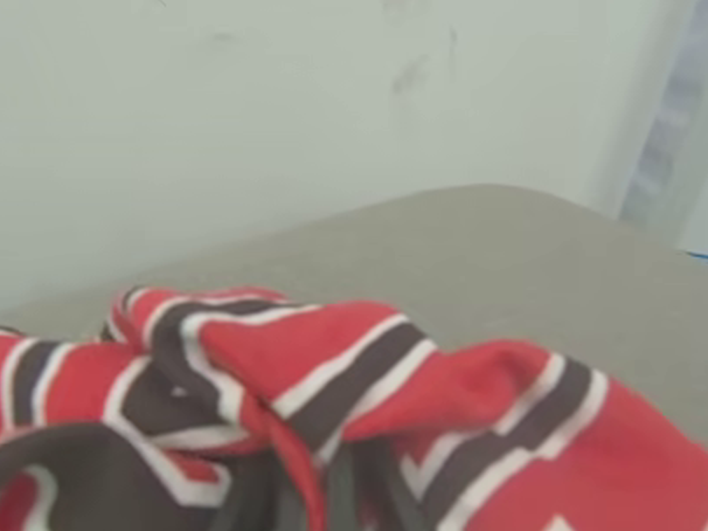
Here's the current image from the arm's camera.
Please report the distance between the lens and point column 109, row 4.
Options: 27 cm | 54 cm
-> 54 cm
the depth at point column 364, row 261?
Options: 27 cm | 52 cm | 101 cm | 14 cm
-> 52 cm
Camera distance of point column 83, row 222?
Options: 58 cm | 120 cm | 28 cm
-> 58 cm
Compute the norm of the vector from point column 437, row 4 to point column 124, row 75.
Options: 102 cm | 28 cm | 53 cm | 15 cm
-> 28 cm
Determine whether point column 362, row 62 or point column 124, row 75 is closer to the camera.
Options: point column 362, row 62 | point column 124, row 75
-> point column 124, row 75
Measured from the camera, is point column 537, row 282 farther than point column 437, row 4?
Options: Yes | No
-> No
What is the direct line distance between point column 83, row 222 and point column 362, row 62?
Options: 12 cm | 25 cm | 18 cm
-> 25 cm
